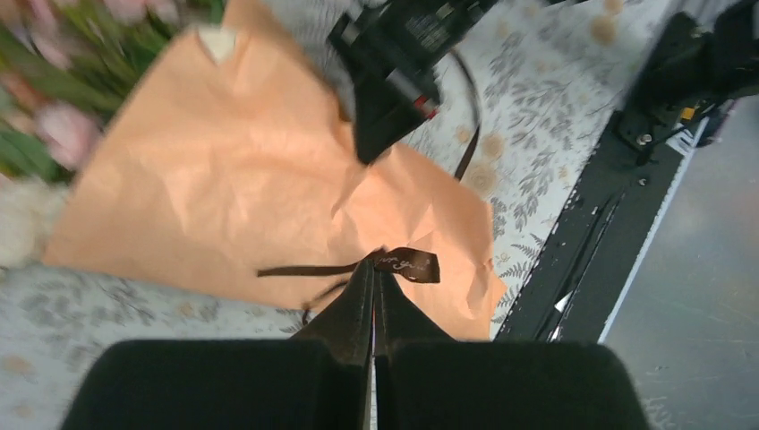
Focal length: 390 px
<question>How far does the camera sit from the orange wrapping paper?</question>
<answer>33.2cm</answer>
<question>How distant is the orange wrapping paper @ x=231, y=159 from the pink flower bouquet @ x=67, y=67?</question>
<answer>13.6cm</answer>
